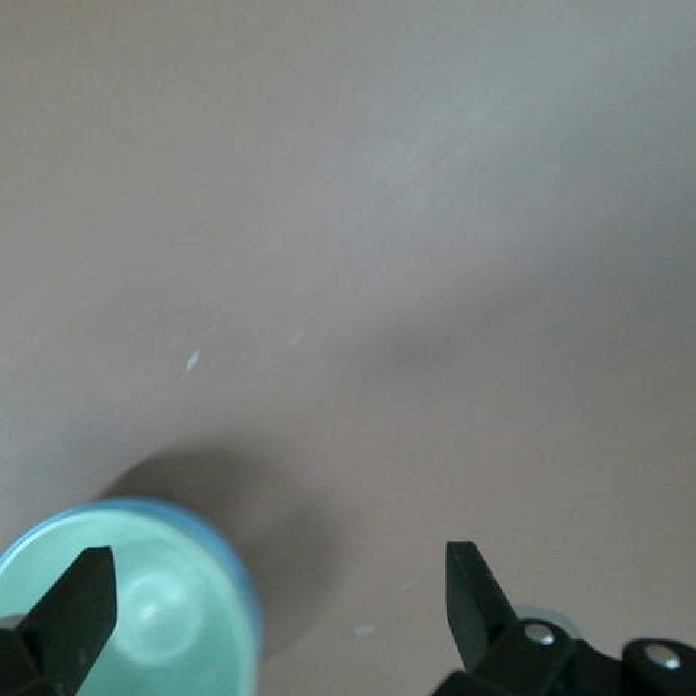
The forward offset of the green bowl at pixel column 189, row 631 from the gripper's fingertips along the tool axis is 11.8 centimeters.
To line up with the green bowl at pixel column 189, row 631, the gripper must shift left.
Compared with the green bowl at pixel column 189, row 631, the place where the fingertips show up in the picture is higher.
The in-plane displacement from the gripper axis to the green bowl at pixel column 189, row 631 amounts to 5.6 centimeters left and 10.2 centimeters down.
